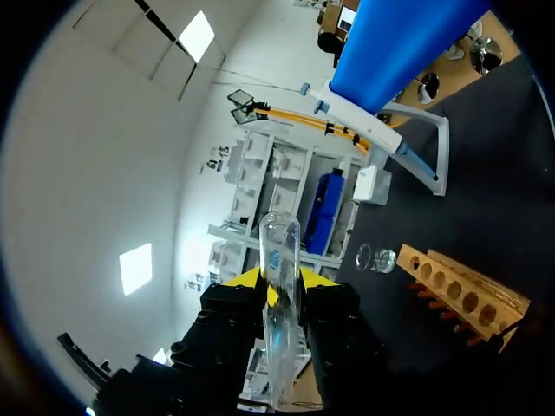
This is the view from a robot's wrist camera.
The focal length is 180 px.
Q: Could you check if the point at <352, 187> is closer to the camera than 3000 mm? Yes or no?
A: Yes
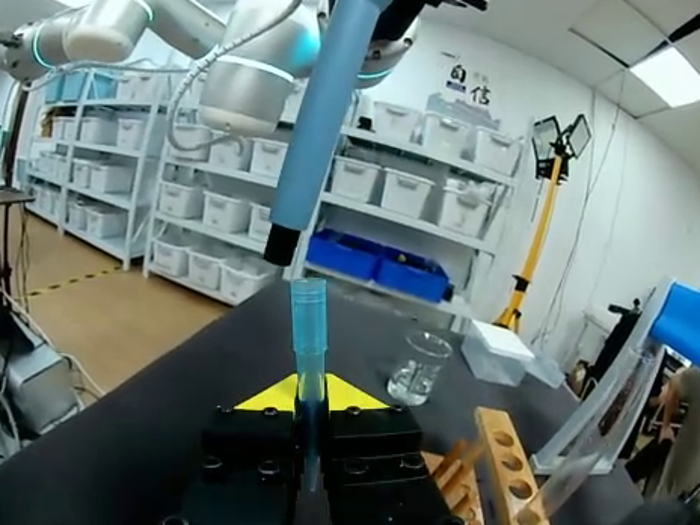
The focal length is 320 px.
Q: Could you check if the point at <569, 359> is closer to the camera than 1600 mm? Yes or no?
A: No
